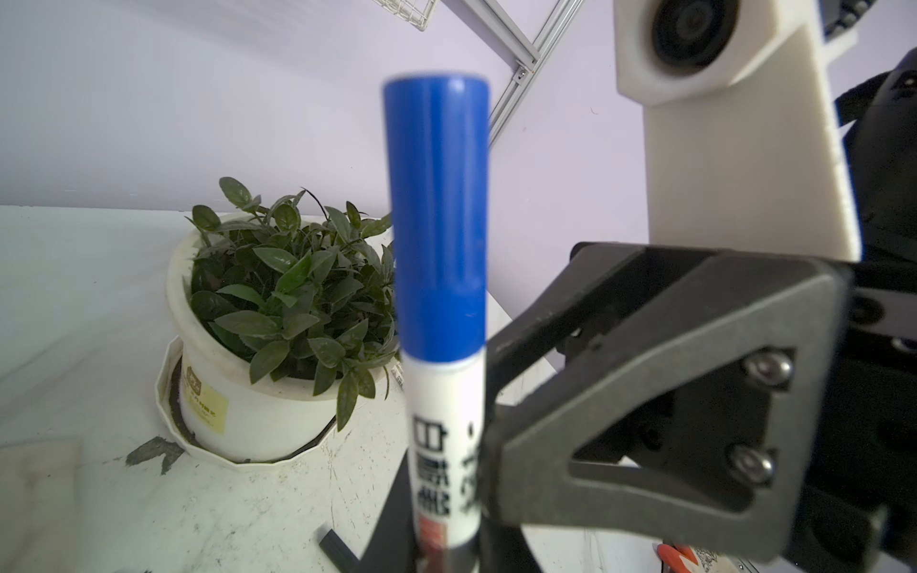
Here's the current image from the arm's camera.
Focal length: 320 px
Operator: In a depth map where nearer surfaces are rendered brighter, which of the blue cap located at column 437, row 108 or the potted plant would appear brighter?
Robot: the blue cap
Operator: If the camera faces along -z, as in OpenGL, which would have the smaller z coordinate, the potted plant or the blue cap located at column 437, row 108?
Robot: the potted plant
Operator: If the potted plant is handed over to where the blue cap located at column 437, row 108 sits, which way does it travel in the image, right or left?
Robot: right
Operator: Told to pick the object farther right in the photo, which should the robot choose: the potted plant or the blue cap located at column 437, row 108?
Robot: the blue cap
